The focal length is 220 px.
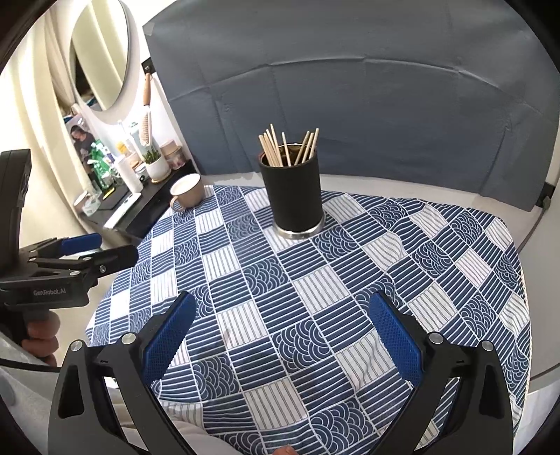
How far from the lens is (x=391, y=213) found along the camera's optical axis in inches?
16.83

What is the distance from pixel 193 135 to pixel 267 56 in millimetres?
366

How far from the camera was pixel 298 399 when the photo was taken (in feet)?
0.765

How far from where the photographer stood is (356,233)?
41.7 centimetres

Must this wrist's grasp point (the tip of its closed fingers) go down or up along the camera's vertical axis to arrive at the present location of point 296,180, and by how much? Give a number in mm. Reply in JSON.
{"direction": "up", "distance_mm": 123}

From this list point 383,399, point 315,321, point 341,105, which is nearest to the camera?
point 383,399

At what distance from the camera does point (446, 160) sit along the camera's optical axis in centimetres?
38.3

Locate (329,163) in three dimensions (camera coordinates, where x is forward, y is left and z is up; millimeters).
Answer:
(535, -131, 182)

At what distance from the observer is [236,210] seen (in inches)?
21.38

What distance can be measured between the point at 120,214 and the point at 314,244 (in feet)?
1.961

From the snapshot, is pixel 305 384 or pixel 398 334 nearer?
pixel 398 334

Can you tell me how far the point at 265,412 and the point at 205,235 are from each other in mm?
404

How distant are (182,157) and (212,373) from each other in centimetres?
66.3

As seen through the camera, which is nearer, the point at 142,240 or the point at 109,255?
the point at 109,255

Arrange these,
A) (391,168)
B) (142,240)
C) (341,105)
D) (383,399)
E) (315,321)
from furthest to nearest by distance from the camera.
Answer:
(142,240)
(391,168)
(341,105)
(315,321)
(383,399)

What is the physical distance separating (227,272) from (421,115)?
0.533 meters

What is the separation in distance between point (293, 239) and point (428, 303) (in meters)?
0.290

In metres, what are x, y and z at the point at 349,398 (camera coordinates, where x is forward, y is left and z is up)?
(0.220, -0.096, -0.227)

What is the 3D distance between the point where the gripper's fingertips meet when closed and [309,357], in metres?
0.212

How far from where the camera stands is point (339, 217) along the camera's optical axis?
456mm

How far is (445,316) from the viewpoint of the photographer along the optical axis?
0.836 feet

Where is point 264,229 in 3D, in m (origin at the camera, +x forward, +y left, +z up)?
(0.478, 0.033, 0.008)

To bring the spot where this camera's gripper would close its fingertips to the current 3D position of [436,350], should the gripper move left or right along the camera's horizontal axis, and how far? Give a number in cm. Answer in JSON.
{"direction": "right", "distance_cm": 5.6}

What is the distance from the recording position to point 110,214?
612 millimetres

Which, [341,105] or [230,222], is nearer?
[341,105]

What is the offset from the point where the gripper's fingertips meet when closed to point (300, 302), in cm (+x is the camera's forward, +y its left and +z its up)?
(21.5, -3.3, -7.9)

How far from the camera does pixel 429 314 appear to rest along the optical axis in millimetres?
268
